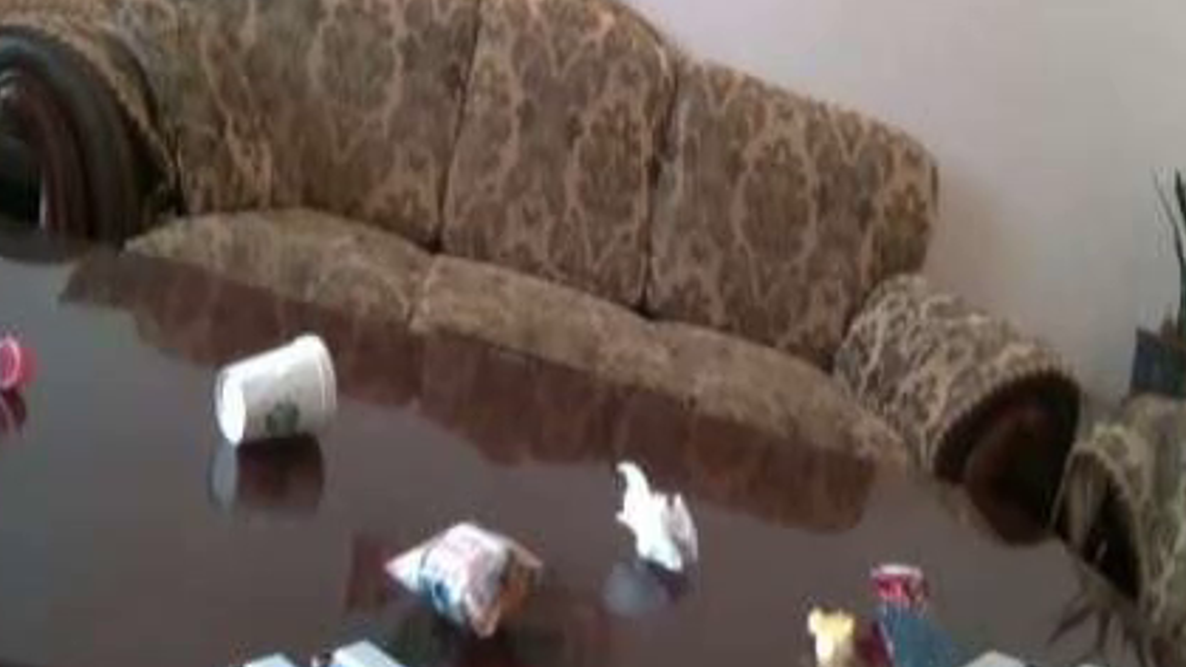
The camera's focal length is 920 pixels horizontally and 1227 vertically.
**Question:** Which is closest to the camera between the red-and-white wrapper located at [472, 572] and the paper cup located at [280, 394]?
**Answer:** The red-and-white wrapper.

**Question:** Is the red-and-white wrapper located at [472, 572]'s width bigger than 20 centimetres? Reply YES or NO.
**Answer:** NO.

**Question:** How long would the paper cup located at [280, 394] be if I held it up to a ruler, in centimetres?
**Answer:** Roughly 11.0 centimetres.

